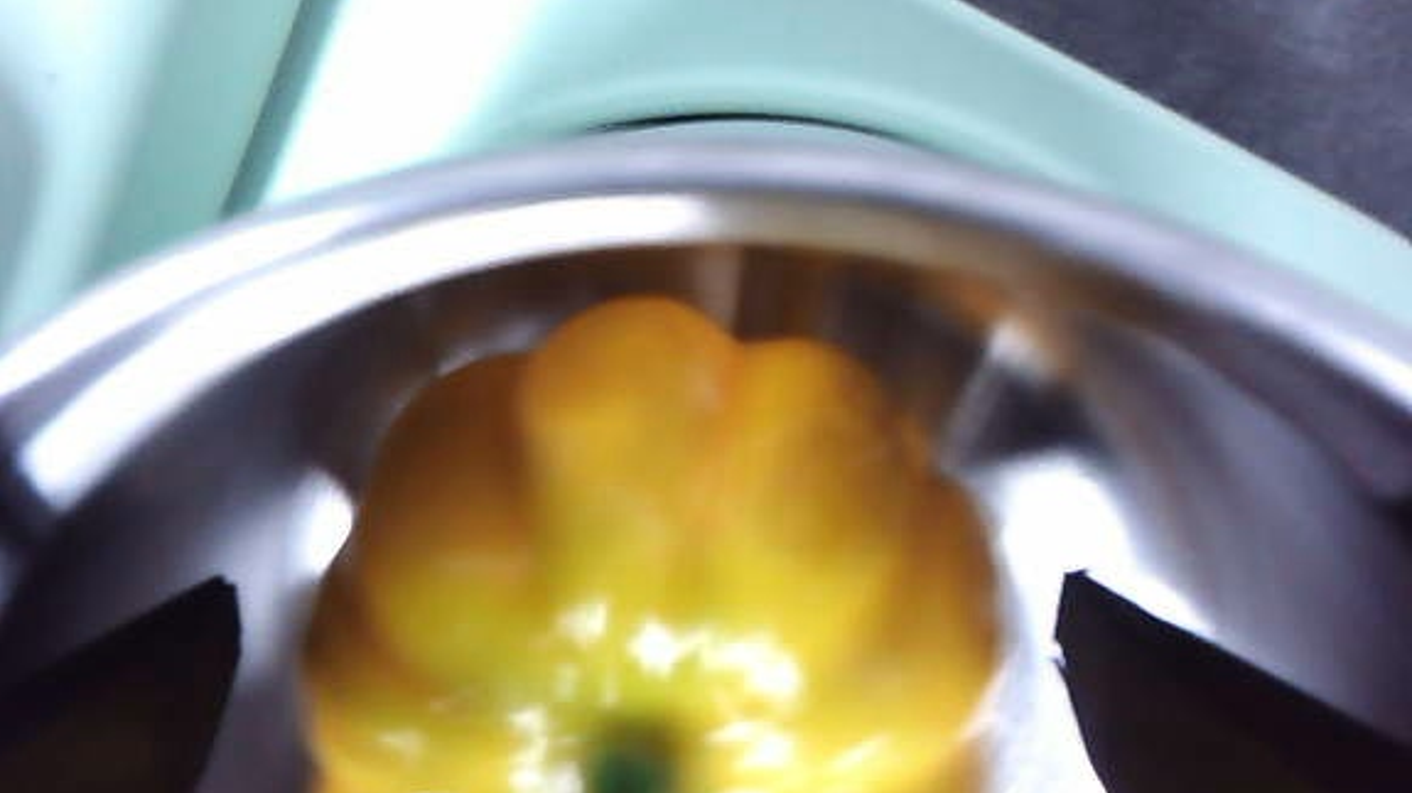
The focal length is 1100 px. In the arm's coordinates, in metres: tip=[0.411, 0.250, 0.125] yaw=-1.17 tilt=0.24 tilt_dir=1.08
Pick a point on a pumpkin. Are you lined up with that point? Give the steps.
Pumpkin: at (642, 740)
Where the gripper would land: (654, 611)
Offset right in the image ≈ 0.001 m
Offset up in the image ≈ -0.008 m
Image right, in the arm's axes = (cos(yaw), sin(yaw)) = (cos(-1.17), sin(-1.17)) = (0.390, -0.921)
Image up, in the arm's axes = (-sin(yaw), cos(yaw)) = (0.921, 0.390)
Move = offset right × image right + offset up × image up = 0.001 × (0.390, -0.921) + (-0.008) × (0.921, 0.390) = (-0.007, -0.004) m
Target = tip + move = (0.411, 0.250) + (-0.007, -0.004) = (0.404, 0.246) m
Length of the move = √((-0.007)² + (-0.004)²) = 0.008 m
Lined up (within 0.02 m)? 0.008 < 0.02, so yes
